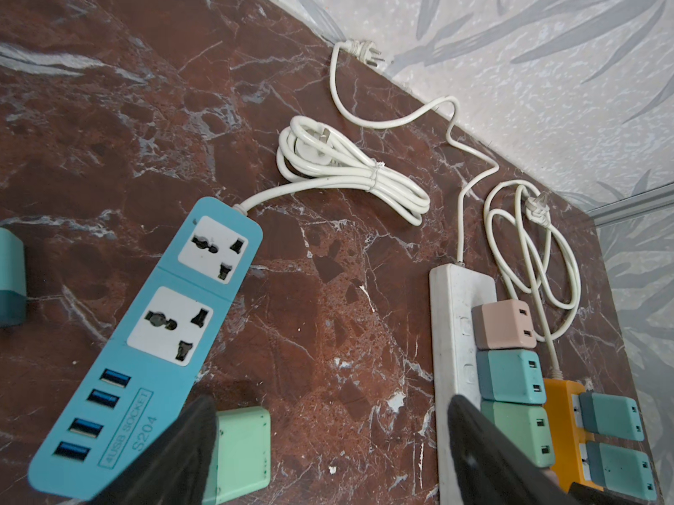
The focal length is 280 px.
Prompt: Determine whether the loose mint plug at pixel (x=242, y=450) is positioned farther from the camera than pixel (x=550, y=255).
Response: Nope

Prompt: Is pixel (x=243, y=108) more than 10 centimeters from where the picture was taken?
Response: Yep

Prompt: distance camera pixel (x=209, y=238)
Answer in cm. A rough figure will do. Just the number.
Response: 19

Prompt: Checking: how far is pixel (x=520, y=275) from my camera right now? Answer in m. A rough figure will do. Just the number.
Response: 0.43

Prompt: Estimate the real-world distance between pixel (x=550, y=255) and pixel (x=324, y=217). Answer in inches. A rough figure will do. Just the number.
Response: 17

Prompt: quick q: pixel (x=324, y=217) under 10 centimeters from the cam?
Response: Nope

